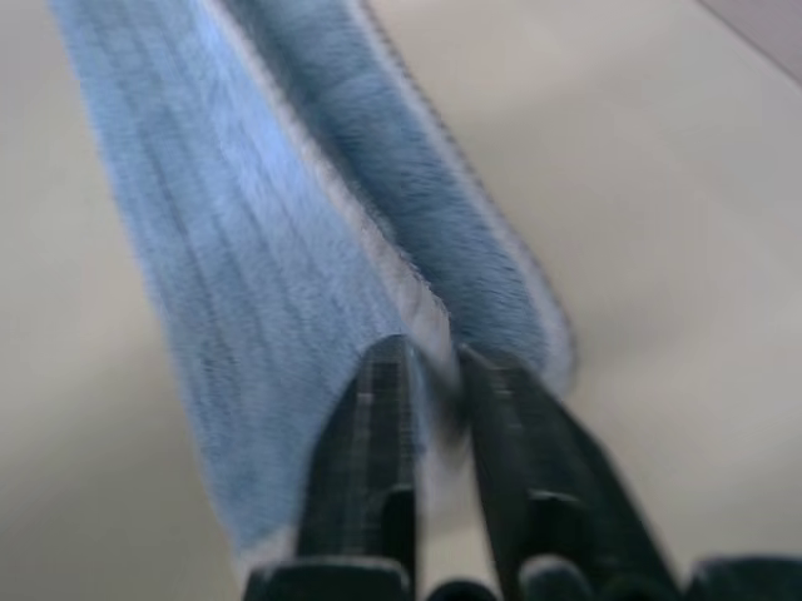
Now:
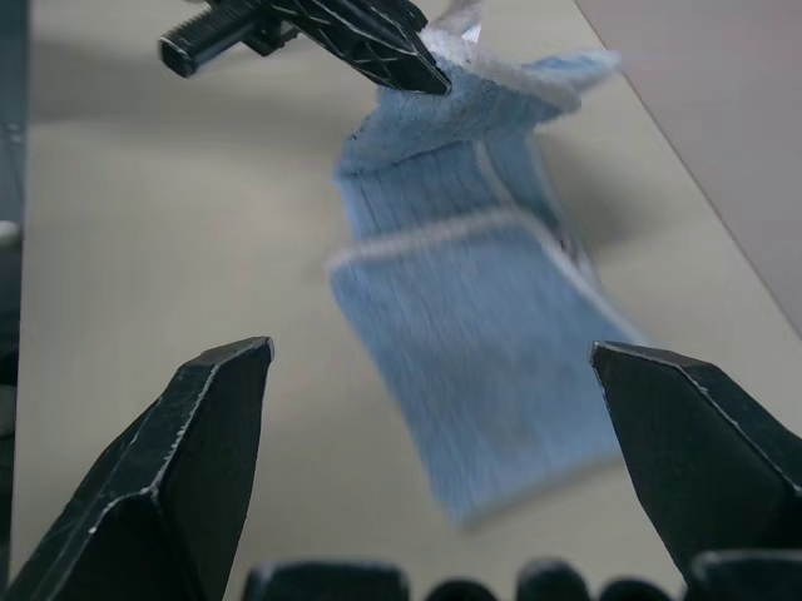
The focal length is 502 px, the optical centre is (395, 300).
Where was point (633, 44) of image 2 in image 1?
out of view
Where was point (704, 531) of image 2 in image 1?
on the gripper
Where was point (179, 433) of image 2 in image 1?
on the gripper
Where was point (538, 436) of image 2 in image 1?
hidden
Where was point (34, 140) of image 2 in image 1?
out of view
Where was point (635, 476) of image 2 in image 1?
on the gripper
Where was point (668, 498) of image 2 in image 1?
on the gripper
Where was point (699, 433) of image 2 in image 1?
on the gripper
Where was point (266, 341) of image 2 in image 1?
on the gripper
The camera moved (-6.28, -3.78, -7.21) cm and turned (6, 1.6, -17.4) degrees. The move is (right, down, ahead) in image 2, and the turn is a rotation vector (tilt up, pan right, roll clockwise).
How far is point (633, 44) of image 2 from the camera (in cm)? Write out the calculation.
In image 1: out of view, so can't triangulate
Depth by eye ≈ 35.2 cm
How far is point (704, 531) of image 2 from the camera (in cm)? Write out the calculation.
In image 1: it moves with the camera, so can't triangulate
Depth by eye ≈ 7.0 cm
